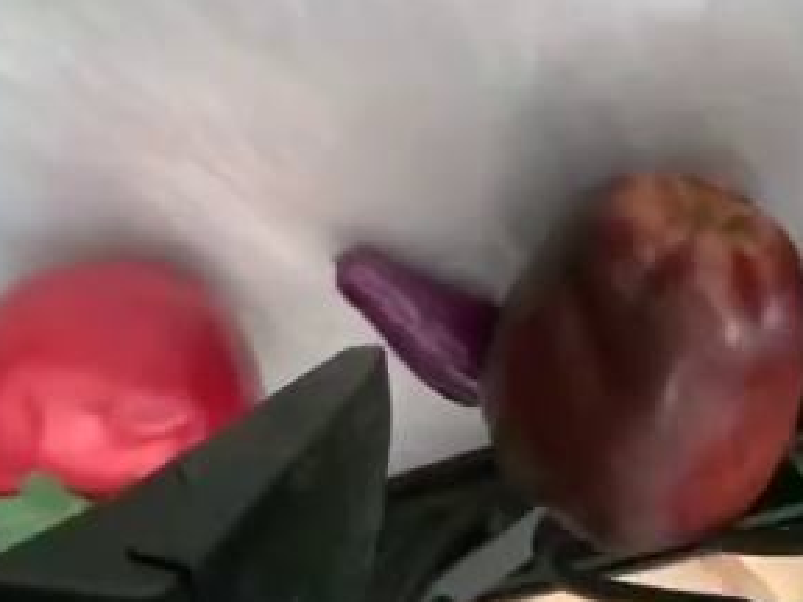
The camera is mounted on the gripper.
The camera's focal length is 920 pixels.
Q1. Would a person facing the camera need to reach to their right to get the strawberry at (82, 383)? Format: JSON
A1. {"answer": "yes"}

Q2. To increase the gap between the dark red apple at (648, 355) and the strawberry at (82, 383) by moving only the dark red apple at (648, 355), do I sweep it right or left in the image? Format: JSON
A2. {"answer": "right"}

Q3. Suppose the robot wants the dark red apple at (648, 355) dead centre in its view. Should it rotate the camera left or right? Format: JSON
A3. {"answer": "right"}

